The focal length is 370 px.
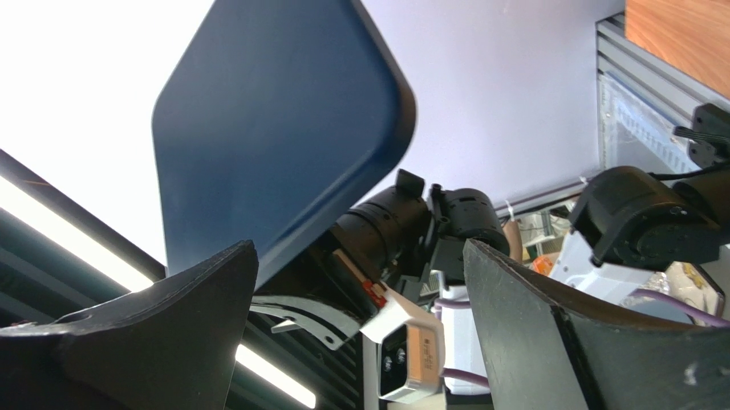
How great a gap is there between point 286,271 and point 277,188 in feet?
0.274

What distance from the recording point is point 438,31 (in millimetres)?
508

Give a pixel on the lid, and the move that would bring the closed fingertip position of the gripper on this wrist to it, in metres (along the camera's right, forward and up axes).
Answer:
[274, 128], offset (-0.042, 0.032, 0.054)

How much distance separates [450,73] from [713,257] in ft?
1.248

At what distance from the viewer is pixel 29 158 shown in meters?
0.617

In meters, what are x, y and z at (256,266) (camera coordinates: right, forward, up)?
(-0.041, 0.146, -0.025)

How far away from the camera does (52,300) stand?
62.40 inches

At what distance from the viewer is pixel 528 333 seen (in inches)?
3.49

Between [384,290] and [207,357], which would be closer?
[207,357]

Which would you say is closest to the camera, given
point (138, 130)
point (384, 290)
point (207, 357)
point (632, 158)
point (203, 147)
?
point (207, 357)

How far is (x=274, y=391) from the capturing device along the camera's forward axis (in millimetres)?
2314

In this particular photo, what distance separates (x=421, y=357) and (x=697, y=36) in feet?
1.281

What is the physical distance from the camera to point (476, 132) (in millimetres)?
620

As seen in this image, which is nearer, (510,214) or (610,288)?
(610,288)

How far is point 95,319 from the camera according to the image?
0.235 feet

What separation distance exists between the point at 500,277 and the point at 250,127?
0.479 ft

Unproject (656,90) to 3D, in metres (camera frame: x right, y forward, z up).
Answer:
(0.348, 0.428, 0.134)

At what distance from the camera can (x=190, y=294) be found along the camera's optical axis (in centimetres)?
9.2
